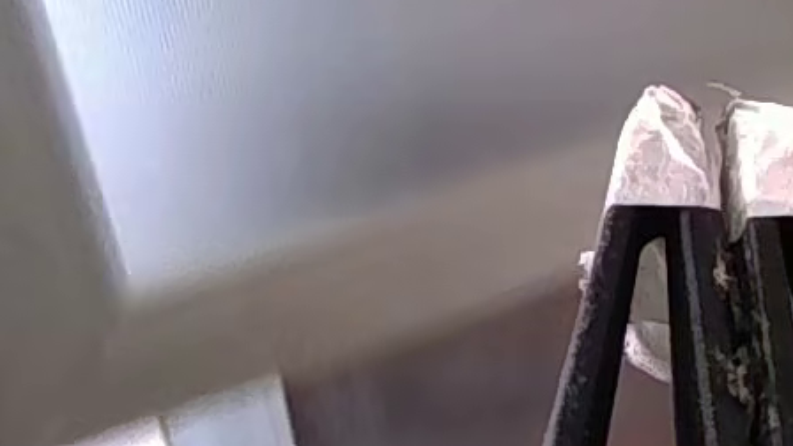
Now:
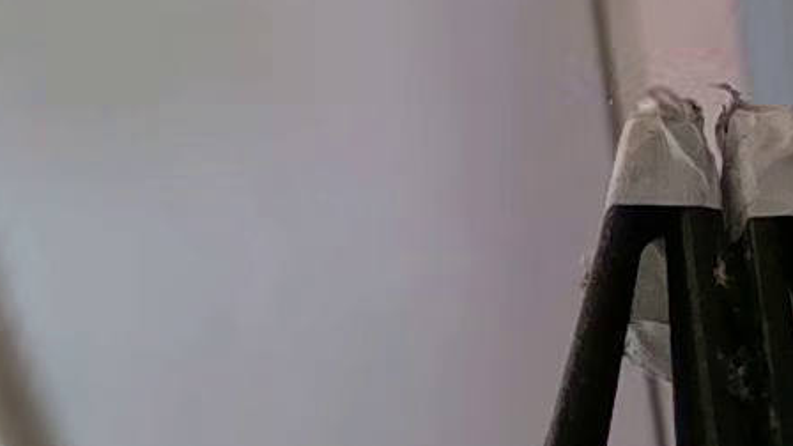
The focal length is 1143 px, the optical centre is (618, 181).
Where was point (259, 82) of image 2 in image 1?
out of view
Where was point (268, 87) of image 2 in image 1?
out of view
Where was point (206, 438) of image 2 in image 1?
out of view
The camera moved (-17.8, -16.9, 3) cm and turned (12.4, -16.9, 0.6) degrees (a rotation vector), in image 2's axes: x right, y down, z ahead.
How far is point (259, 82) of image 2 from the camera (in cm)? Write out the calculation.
In image 1: out of view, so can't triangulate
Depth by eye ~ 70.6 cm
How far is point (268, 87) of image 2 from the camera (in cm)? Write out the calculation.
In image 1: out of view, so can't triangulate
Depth by eye ~ 70.6 cm
